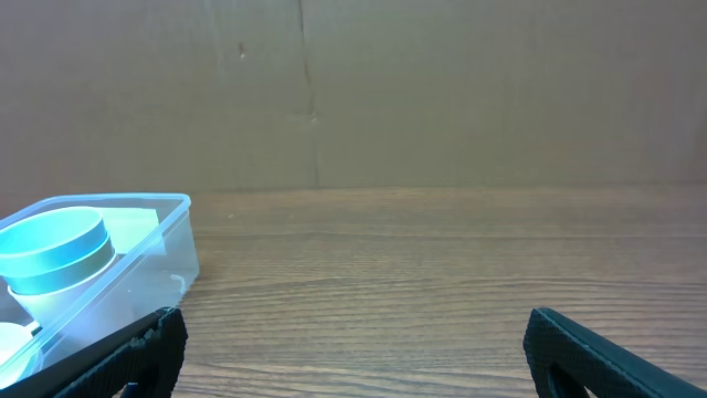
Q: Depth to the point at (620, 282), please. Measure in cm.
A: about 37.6cm
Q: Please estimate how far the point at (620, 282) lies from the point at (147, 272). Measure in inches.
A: about 18.7in
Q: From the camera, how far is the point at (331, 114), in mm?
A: about 583mm
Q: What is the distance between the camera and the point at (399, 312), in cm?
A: about 35.7cm
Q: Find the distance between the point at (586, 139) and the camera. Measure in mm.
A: about 565mm
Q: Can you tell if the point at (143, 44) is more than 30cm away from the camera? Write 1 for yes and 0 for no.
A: 1
